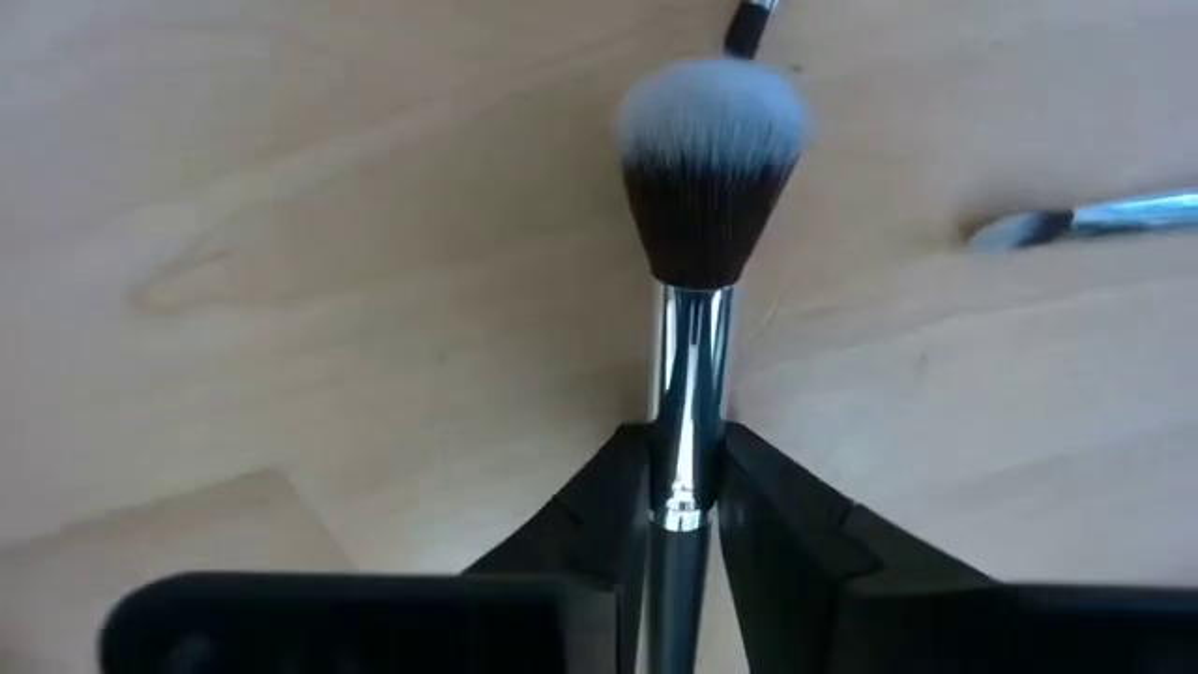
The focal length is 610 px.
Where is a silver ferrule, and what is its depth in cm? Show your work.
Position in the image: (697, 311)
Opposite edges: (679, 531), (697, 290)
Size in the image = √((697 - 679)² + (531 - 290)²) = 242 px
Real size ≈ 3.7 cm
Depth = focal length · real size / size in the image = 610 · 3.7 / 242 = 9.3 cm
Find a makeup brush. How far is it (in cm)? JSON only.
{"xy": [714, 115], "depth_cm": 7.5}
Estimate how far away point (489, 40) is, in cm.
6.9
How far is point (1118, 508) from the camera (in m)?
0.11
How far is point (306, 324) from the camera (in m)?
0.09
